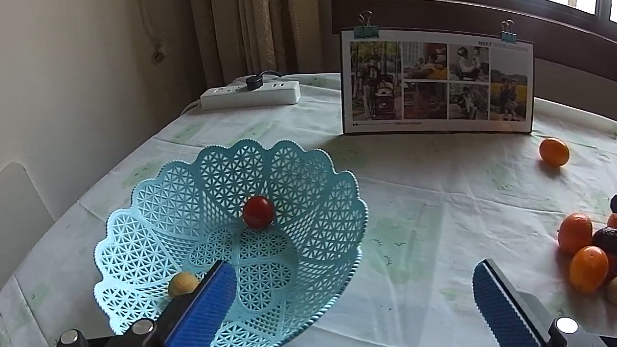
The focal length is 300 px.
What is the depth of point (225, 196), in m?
0.278
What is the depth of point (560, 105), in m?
0.449
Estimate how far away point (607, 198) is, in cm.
28.2
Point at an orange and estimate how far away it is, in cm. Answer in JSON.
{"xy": [590, 262], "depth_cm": 18.1}
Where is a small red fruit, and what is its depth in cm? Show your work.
Location: (258, 209)
Edges: (258, 195), (258, 229)
Span in the image = 229 - 195 = 34 px
Physical span ≈ 3.0 cm
Distance from the camera = focal length × physical span / span in the image = 300 × 3.0 / 34 = 26.5 cm
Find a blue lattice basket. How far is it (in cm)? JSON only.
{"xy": [182, 220], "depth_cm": 25.2}
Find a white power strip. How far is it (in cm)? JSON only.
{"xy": [277, 92], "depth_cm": 49.2}
